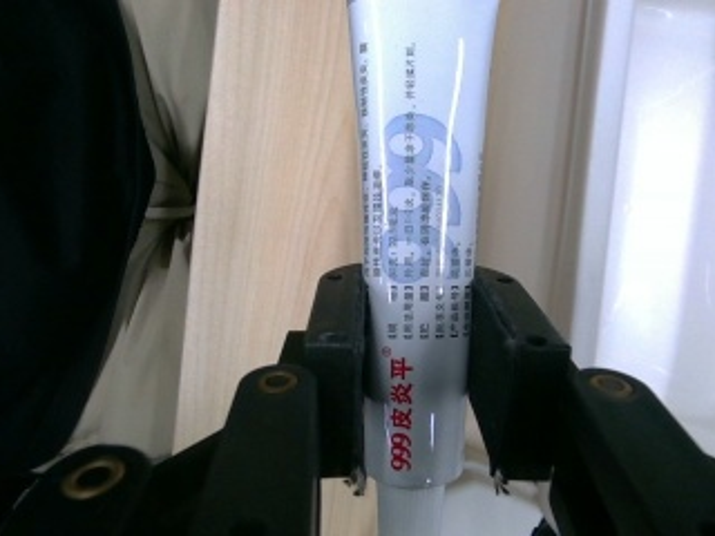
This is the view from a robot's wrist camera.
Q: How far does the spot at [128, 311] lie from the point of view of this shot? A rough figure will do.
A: 32cm.
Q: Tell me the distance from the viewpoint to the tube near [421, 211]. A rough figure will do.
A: 9cm.
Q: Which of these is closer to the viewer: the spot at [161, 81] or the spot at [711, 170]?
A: The spot at [711, 170].
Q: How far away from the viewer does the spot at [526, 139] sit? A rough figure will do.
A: 25cm.
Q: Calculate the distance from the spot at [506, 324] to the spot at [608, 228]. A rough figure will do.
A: 20cm.
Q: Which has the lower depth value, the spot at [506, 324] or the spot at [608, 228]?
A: The spot at [506, 324].
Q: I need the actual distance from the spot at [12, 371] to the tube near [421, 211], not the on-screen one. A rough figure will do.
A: 28cm.
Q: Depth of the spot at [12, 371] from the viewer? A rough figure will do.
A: 27cm.
